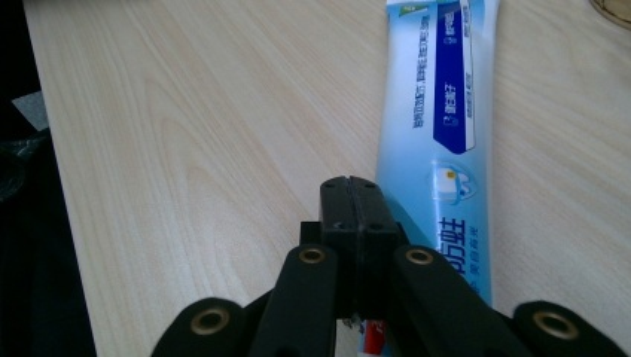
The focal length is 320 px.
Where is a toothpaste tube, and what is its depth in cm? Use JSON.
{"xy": [435, 145], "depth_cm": 11.5}
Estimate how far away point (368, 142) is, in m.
0.153
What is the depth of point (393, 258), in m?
0.070
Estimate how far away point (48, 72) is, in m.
0.239
